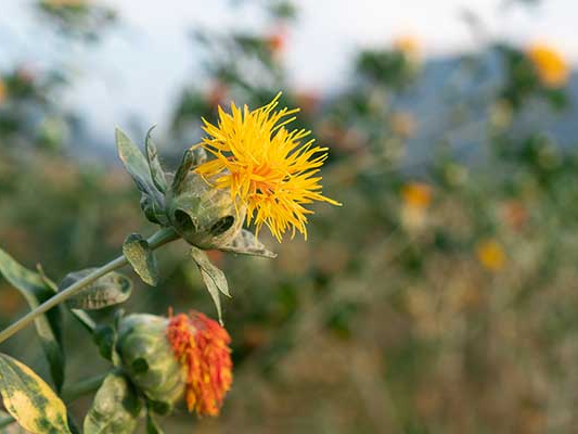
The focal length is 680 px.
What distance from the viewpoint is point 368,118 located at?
3.33 metres

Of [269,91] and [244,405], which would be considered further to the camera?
[244,405]

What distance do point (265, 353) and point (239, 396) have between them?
43 cm

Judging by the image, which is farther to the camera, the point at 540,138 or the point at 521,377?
the point at 521,377

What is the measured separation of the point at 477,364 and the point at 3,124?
12.6 ft

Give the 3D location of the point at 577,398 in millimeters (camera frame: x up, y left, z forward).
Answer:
(-1225, -1945, 4542)

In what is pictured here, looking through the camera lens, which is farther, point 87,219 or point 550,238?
point 550,238

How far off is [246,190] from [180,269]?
2255 millimetres

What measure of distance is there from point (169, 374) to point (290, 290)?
7.18 feet

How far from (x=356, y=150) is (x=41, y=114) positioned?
5.04 ft

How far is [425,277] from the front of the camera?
14.4 feet

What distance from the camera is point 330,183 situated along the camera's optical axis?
3267mm

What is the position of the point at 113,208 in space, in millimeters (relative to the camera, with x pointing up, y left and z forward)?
(48, 1042, 4045)

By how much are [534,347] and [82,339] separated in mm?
3328

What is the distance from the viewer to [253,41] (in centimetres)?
291

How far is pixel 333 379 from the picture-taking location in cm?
484

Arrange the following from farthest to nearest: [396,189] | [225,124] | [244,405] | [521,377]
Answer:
1. [521,377]
2. [244,405]
3. [396,189]
4. [225,124]

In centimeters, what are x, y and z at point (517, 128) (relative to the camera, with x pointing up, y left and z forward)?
(49, -127, 374)

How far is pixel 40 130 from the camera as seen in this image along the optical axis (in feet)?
9.68

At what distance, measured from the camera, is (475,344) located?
17.7ft

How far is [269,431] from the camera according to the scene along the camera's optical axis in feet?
13.6

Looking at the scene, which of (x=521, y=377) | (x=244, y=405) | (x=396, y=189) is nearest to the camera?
(x=396, y=189)

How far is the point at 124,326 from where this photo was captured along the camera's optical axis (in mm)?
884
